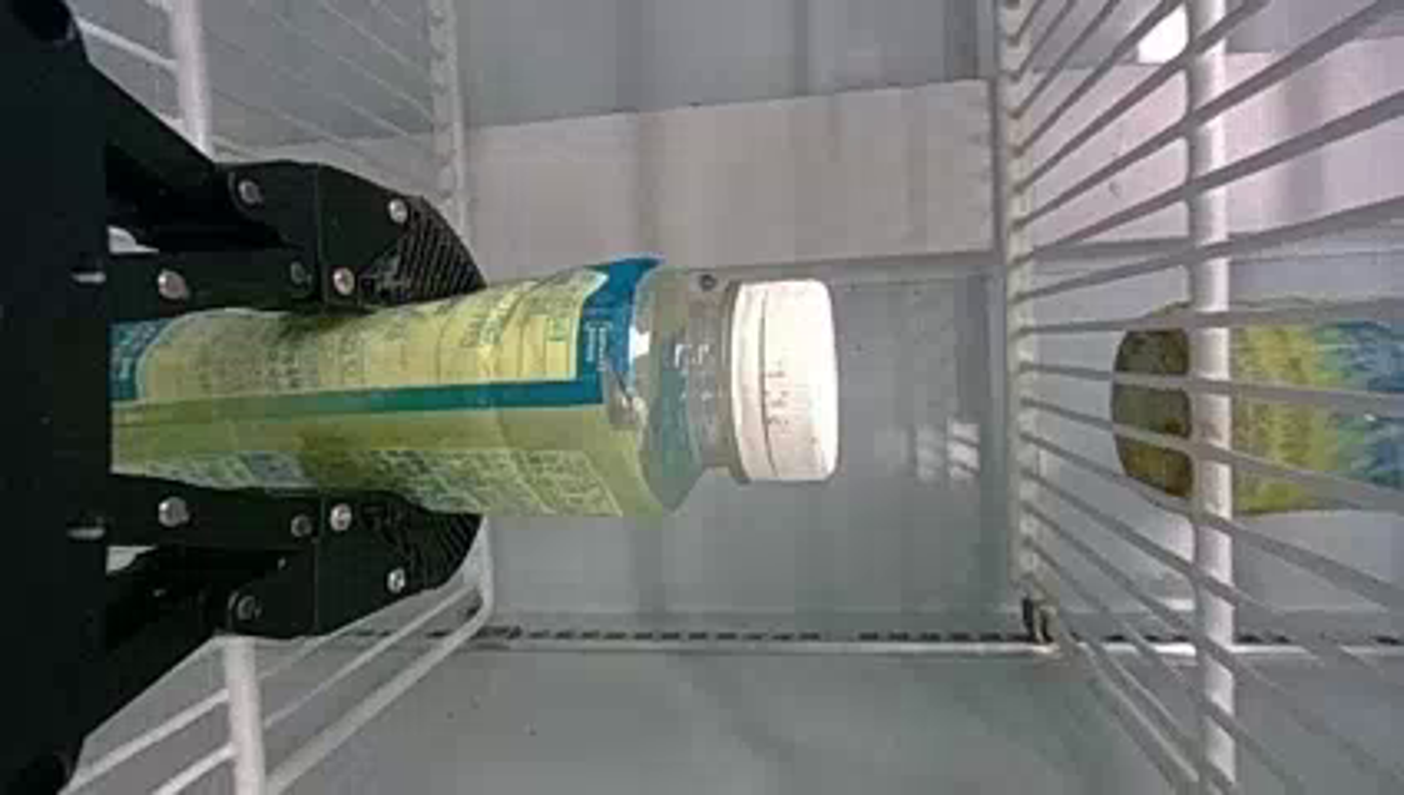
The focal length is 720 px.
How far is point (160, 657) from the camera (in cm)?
10.4
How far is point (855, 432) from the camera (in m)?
0.38
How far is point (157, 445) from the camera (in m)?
0.17
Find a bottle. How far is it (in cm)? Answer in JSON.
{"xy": [528, 399], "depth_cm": 14.2}
